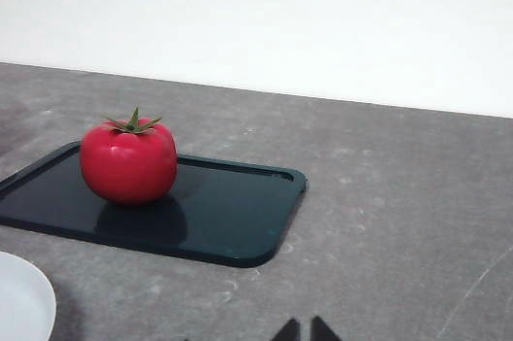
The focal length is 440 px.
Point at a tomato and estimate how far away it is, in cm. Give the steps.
Location: (129, 164)
Endpoints: (84, 179), (175, 142)
Size in pixels = sqrt((175 - 84)**2 + (179 - 142)**2) = 98 px
Physical size ~ 8.0 cm
Depth = focal length * physical size / size in pixels = 440 * 8.0 / 98 = 35.9 cm
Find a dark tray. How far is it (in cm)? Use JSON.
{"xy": [227, 213], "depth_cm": 38.8}
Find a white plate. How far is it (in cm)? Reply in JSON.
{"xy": [18, 306], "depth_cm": 28.1}
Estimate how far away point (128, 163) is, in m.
0.35
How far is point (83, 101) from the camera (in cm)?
62.7
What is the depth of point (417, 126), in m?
0.61
